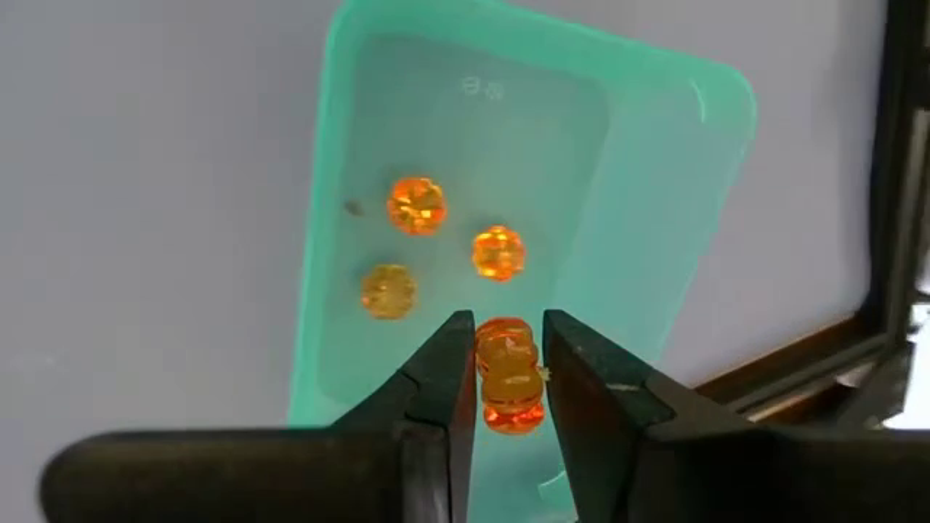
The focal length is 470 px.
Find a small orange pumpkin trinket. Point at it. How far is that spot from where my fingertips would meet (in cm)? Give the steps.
Where the fingertips would meet: pixel (509, 343), depth ≈ 10.9 cm
Small orange pumpkin trinket: pixel (507, 374), depth ≈ 9.2 cm
Ahead = object depth - fingertip depth = 9.2 - 10.9 = -1.7 cm
Right of the fingertips ≈ -0.2 cm
Down from the fingertips ≈ 0.3 cm
Straight-line distance = √(ahead² + right² + down²) = √((-1.7)² + (-0.2)² + 0.3²) = 1.7 cm
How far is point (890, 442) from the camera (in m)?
0.035
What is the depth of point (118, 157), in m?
0.162
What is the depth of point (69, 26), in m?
0.145
